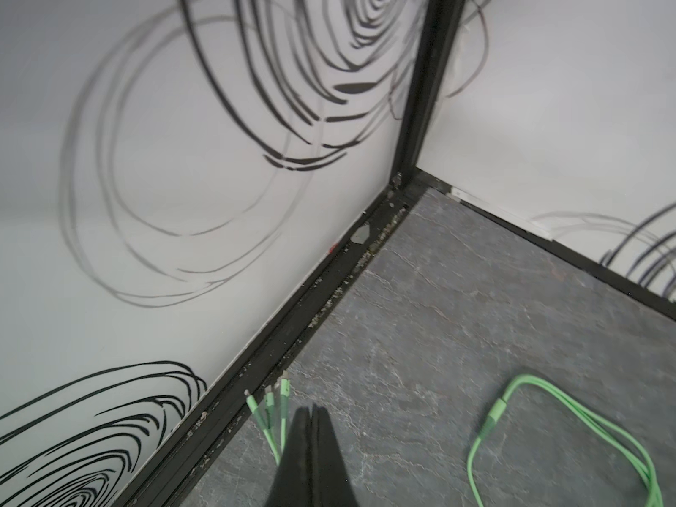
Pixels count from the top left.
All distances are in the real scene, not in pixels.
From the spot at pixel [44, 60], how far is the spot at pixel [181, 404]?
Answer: 12.1 inches
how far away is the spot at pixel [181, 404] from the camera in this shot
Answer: 11.6 inches
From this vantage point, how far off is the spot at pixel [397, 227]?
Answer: 15.5 inches
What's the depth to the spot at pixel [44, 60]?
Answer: 3.8 inches
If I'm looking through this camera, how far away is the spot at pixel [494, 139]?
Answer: 15.1 inches
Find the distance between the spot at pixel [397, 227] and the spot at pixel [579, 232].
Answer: 8.9 inches
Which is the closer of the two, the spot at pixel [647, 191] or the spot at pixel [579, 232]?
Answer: the spot at pixel [647, 191]
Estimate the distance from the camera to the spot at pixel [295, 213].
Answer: 11.6 inches
